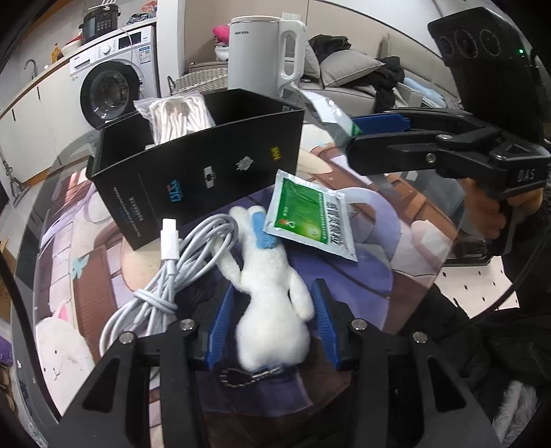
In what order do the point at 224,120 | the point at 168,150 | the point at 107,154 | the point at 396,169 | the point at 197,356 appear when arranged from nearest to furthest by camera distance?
1. the point at 197,356
2. the point at 396,169
3. the point at 168,150
4. the point at 107,154
5. the point at 224,120

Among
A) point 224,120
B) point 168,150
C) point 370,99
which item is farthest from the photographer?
point 370,99

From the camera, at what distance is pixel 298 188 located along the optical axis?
0.540 feet

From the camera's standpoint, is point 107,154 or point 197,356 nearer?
point 197,356

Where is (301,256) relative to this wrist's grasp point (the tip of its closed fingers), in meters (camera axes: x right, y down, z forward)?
(0.020, -0.015, 0.021)

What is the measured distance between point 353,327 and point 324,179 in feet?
0.57

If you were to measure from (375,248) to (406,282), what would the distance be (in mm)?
39

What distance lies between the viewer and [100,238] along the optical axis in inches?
5.80

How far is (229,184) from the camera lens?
169 millimetres

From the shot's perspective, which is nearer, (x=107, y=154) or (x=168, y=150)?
(x=168, y=150)

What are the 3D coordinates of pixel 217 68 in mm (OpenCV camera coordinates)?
(-393, -1116, 1115)

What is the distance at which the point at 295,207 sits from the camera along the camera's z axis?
15.0 cm

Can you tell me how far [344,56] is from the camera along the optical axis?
105.7 centimetres

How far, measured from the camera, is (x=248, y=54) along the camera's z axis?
0.35 metres

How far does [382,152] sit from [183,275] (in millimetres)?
124

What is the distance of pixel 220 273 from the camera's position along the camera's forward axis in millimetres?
138

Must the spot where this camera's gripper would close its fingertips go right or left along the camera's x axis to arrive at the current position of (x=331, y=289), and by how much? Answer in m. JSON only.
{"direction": "right", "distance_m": 0.039}

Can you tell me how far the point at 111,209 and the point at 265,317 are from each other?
4.69 inches

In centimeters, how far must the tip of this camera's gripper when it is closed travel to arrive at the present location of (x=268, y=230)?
3.4

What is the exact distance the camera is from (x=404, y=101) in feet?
4.12

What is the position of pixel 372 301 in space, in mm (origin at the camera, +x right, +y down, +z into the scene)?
(68, 50, 130)

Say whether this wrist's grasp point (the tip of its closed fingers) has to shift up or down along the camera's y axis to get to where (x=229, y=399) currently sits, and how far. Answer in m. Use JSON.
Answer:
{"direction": "down", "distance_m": 0.058}

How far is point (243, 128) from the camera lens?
14.2cm

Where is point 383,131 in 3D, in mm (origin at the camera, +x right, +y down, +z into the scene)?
(82, -73, 131)

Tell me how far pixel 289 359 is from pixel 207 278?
7.7 centimetres

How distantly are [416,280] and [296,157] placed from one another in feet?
0.52

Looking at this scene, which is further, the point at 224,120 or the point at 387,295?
the point at 224,120
